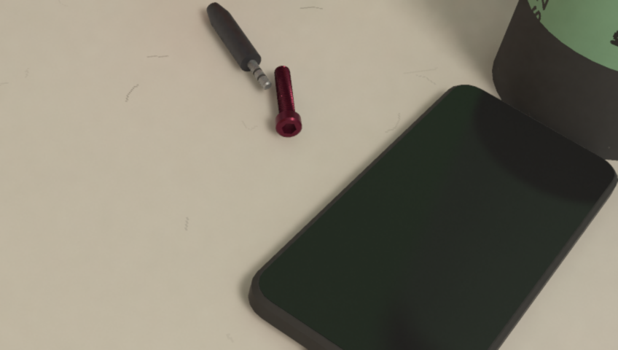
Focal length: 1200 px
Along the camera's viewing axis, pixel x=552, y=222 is 16.0 inches out.
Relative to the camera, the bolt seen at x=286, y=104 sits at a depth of 16.6 inches.
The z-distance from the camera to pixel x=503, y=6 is 20.2 inches.
